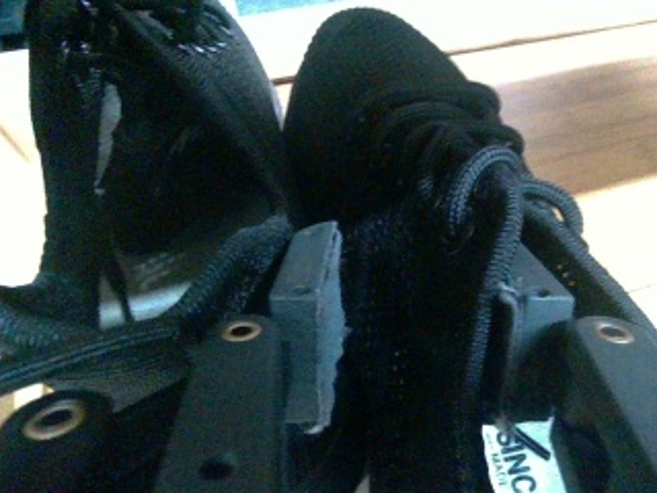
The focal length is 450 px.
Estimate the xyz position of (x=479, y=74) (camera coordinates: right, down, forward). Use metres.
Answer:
(0.098, -0.111, 0.283)

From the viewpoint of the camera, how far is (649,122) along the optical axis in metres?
0.258

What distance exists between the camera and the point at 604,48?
0.297 m

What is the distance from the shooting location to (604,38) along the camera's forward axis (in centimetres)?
30.3

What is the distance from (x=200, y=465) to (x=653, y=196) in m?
0.266

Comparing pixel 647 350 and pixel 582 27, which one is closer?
pixel 647 350

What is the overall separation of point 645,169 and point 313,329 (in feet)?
0.823

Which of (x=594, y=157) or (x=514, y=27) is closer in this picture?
(x=594, y=157)

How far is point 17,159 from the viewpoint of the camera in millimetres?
244

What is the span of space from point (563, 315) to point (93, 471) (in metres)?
0.072

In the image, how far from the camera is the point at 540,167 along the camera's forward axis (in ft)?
0.789

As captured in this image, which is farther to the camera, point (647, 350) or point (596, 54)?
point (596, 54)

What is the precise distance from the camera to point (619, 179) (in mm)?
235

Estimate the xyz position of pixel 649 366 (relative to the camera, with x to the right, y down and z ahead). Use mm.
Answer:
(45, 17, 59)

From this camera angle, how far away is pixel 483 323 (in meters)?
0.078

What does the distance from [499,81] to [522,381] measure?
253 mm

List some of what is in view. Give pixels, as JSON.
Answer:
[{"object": "black knit shoe", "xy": [407, 206]}]

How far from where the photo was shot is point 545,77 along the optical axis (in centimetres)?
28.1
